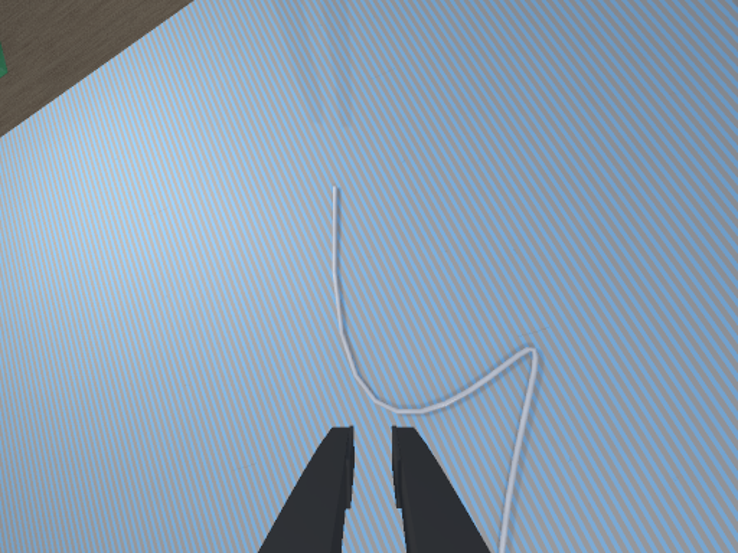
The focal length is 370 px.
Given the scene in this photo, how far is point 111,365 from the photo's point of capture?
1.526 ft

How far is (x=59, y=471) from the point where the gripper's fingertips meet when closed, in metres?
0.522

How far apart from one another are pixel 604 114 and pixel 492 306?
221mm

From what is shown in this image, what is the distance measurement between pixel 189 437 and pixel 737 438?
1.718ft

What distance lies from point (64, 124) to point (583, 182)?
705 millimetres

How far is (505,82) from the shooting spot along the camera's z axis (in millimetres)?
398

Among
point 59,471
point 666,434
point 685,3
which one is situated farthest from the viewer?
point 59,471

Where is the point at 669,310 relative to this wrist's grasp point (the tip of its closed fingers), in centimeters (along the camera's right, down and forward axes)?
(26.5, -4.0, 17.6)

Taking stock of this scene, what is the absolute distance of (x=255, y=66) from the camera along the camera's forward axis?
0.483 m

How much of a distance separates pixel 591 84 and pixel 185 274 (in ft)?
1.641

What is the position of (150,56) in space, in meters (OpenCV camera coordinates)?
(-0.314, -0.316, 0.532)

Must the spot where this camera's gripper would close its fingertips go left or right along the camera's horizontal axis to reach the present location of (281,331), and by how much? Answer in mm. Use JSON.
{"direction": "left", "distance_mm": 100}

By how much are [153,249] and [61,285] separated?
0.153m

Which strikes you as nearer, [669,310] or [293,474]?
[669,310]

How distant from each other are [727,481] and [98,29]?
279.9cm

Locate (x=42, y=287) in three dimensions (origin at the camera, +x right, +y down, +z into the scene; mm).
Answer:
(-453, 15, 514)

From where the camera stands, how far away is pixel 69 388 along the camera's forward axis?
475mm

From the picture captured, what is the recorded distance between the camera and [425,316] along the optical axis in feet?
1.246

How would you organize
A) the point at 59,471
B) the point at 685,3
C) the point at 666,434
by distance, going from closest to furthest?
the point at 666,434, the point at 685,3, the point at 59,471

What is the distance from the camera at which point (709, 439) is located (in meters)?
0.308

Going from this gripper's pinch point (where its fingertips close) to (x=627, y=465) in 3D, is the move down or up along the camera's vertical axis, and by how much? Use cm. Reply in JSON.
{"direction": "down", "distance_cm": 9.3}

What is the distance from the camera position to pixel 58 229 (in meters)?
0.523

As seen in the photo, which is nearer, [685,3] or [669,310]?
[669,310]

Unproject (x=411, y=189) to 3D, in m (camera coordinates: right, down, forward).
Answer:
(0.046, -0.095, 0.405)

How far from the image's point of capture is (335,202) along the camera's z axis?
41.9 cm

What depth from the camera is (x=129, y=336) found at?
466mm

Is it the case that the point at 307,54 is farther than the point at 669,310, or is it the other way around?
the point at 307,54
